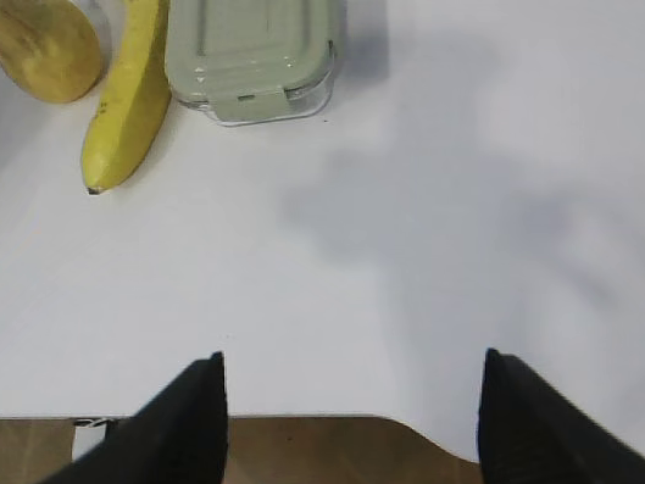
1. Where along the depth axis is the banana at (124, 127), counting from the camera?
0.386m
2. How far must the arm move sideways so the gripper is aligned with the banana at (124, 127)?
0.139m left
